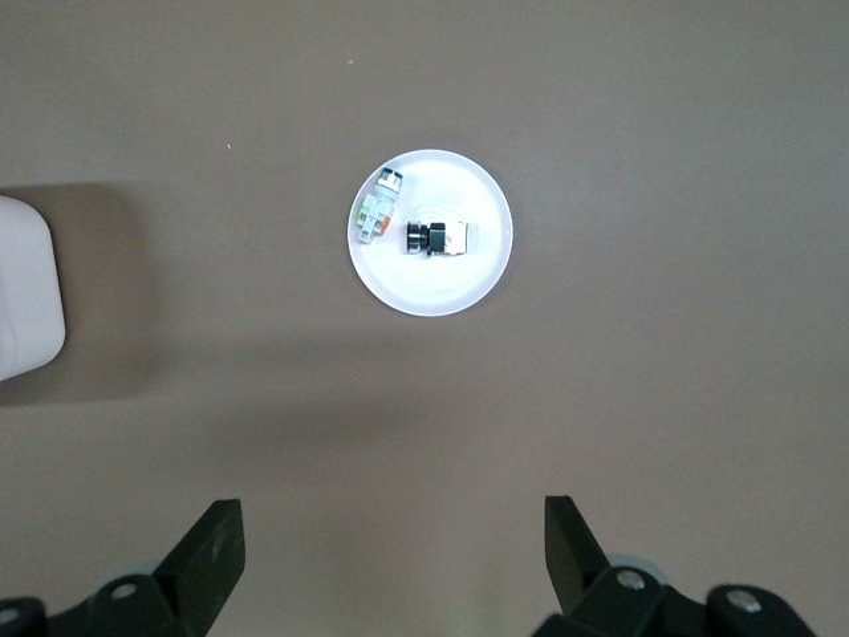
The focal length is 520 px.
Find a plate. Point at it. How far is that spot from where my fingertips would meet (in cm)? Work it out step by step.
Where the fingertips would meet: pixel (393, 507), depth ~ 16.4 cm
Plate: pixel (458, 285), depth ~ 59.6 cm
Ahead = object depth - fingertip depth = 59.6 - 16.4 = 43.2 cm
Right of the fingertips ~ 4.6 cm
Down from the fingertips ~ -10.0 cm
Total distance = sqrt(ahead**2 + right**2 + down**2) = sqrt(43.2**2 + 4.6**2 + (-10.0)**2) = 44.6 cm
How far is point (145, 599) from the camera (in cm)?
10.1
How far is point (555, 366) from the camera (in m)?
0.605
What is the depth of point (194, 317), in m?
0.605
